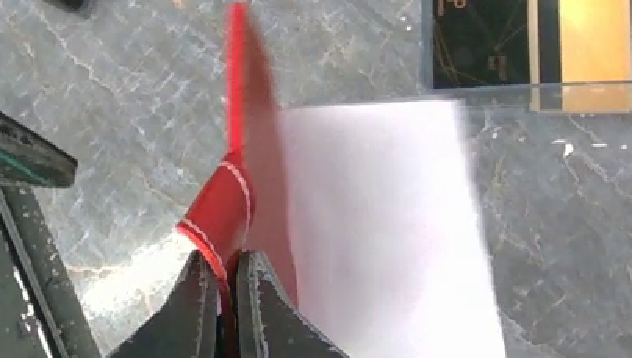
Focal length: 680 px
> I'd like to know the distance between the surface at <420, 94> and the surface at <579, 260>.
Roughly 0.138 metres in a straight line.
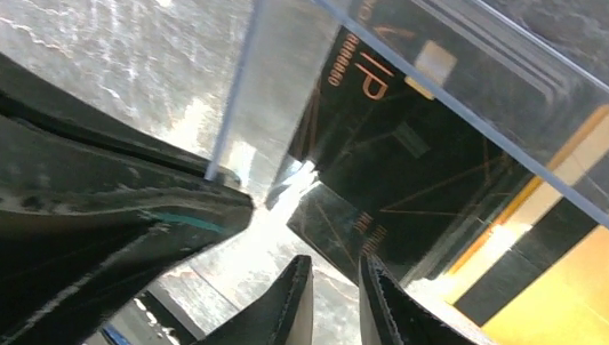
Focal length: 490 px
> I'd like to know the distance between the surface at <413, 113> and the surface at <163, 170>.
Roughly 0.061 metres in a straight line.
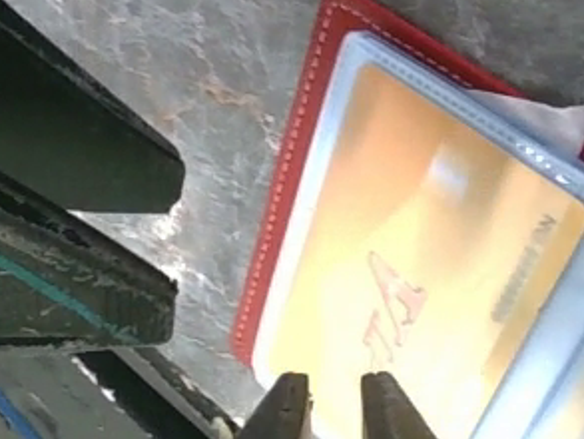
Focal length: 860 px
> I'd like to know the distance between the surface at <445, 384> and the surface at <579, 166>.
Roughly 0.057 metres in a straight line.
